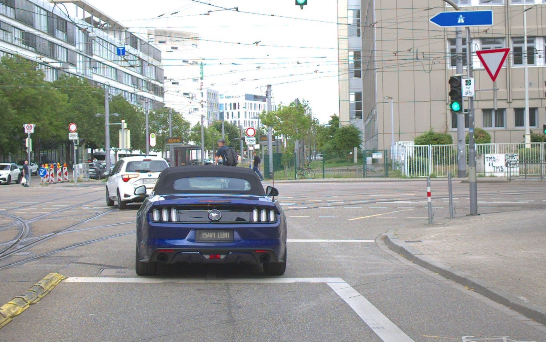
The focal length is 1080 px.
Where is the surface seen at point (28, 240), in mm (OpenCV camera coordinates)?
(-4475, 1255, 19610)

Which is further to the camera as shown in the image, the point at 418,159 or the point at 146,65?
the point at 418,159

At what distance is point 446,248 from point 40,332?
8.62 meters

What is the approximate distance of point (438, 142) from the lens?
68.3 meters

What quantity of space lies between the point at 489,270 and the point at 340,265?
245cm

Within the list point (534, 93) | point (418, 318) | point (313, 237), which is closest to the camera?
point (418, 318)

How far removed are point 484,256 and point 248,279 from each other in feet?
13.1

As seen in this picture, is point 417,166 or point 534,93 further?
point 534,93

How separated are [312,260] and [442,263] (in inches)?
77.9

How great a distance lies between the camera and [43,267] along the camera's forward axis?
14.7 meters

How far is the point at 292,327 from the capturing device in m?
9.73

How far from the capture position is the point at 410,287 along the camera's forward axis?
41.5ft

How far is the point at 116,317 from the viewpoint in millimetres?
10264

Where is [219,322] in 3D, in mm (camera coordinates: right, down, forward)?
(-492, 1387, 9964)

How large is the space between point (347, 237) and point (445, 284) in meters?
7.00

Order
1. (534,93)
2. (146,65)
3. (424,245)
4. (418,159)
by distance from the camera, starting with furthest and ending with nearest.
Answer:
1. (534,93)
2. (418,159)
3. (146,65)
4. (424,245)

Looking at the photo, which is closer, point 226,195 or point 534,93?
point 226,195

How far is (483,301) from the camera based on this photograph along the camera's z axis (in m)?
11.5

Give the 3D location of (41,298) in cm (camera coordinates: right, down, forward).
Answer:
(-239, 130, 1113)

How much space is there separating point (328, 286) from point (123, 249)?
18.4 ft

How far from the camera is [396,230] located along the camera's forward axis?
70.6ft

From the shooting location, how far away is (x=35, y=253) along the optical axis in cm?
1684

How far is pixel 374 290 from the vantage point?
40.3ft
